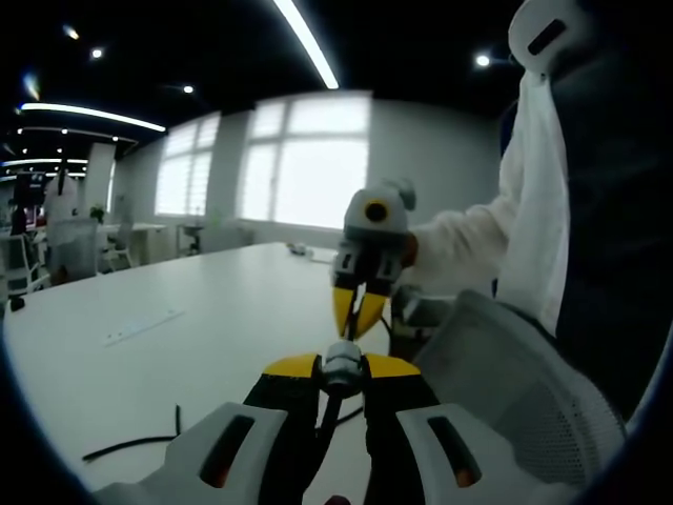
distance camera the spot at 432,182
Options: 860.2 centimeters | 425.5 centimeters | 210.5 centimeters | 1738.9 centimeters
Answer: 210.5 centimeters
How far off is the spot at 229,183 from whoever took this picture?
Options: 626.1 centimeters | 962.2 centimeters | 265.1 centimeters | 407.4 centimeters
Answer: 265.1 centimeters
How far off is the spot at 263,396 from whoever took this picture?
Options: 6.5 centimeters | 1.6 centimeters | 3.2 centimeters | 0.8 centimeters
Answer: 6.5 centimeters
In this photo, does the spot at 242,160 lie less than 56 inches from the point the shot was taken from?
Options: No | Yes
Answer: No
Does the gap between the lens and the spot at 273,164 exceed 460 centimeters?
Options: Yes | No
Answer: No
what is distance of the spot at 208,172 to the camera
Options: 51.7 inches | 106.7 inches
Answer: 106.7 inches
